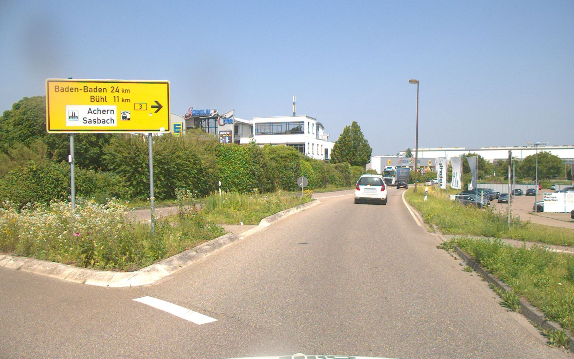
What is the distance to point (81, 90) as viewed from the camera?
34.4 ft

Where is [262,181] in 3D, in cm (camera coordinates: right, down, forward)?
(-221, 35, 3705)

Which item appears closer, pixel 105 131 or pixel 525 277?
pixel 525 277

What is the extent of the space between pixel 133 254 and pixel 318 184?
4455 cm

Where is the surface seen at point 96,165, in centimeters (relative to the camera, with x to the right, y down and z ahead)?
(-1009, -56, 2498)

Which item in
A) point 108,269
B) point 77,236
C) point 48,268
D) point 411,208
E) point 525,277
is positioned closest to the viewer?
point 525,277

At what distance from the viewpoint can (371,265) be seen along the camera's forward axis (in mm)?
8328

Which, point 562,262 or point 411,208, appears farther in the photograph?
point 411,208

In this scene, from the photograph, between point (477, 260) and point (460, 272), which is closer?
point (460, 272)

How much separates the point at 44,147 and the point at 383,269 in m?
18.4

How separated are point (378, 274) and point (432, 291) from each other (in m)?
1.11

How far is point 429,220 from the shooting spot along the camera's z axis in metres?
16.6

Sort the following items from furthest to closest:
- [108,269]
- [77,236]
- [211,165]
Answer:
1. [211,165]
2. [77,236]
3. [108,269]

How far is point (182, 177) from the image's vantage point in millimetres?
27071

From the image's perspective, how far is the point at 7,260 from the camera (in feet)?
29.2

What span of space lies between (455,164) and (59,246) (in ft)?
175

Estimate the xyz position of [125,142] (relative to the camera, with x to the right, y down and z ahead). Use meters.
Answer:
(-8.38, -1.63, 24.28)

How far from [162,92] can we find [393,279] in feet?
21.4

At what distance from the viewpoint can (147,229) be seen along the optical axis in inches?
407

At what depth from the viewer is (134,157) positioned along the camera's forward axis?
24.1 metres

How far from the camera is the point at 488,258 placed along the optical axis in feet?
26.1

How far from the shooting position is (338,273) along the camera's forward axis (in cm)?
766

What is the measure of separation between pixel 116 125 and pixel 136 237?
2678 mm
